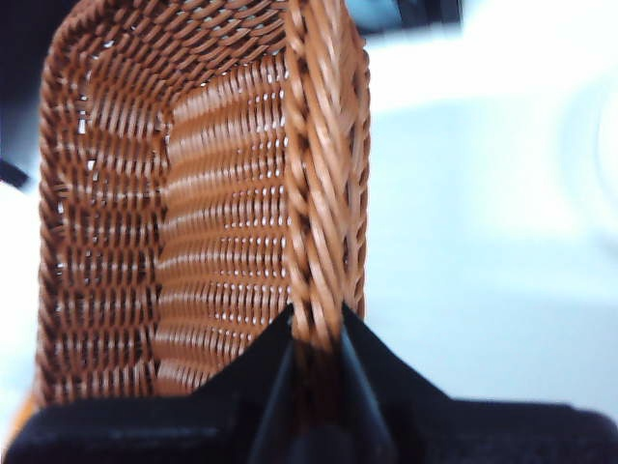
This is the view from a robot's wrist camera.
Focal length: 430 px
**Question:** What's the depth to the spot at pixel <364, 416> in centimeters? Answer in JSON.
**Answer:** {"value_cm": 8.5}

**Question:** What's the depth to the spot at pixel <434, 246> in centimeters? Answer in JSON.
**Answer:** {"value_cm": 33.1}

**Question:** What's the depth to the spot at pixel <544, 241> in centimeters? Answer in JSON.
**Answer:** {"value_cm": 29.8}

